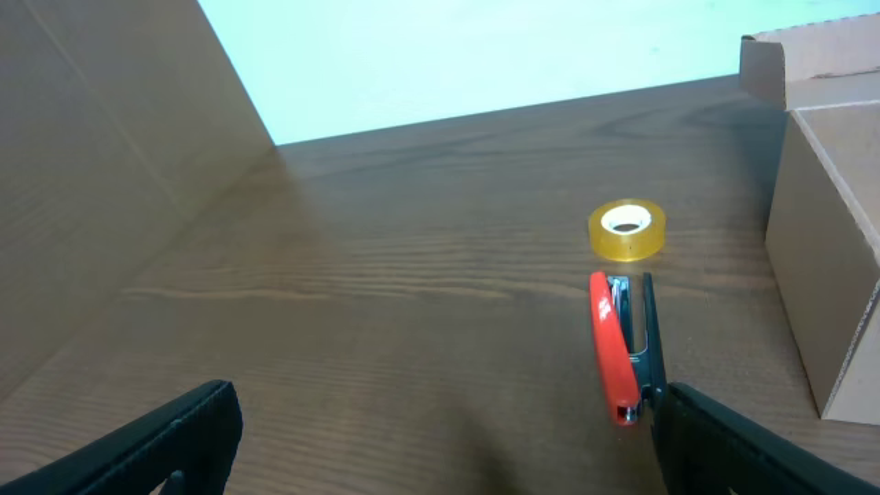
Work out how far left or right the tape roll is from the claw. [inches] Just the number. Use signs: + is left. -5.6
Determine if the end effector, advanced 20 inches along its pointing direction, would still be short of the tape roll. no
